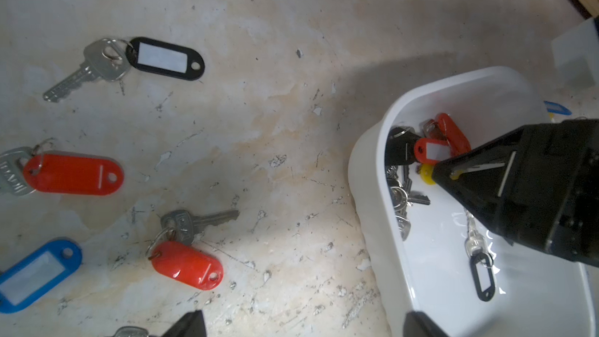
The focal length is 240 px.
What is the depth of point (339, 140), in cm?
20.9
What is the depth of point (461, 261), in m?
0.24
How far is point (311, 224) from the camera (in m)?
0.20
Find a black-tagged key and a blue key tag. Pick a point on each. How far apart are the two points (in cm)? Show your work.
Black-tagged key: at (154, 56), depth ~ 16.8 cm
Blue key tag: at (42, 270), depth ~ 14.6 cm
Gap across the image ~ 14.1 cm
Depth gap = 16.8 - 14.6 = 2.2 cm
Total distance = sqrt(gap across the image**2 + depth gap**2) = sqrt(14.1**2 + 2.2**2) = 14.3 cm
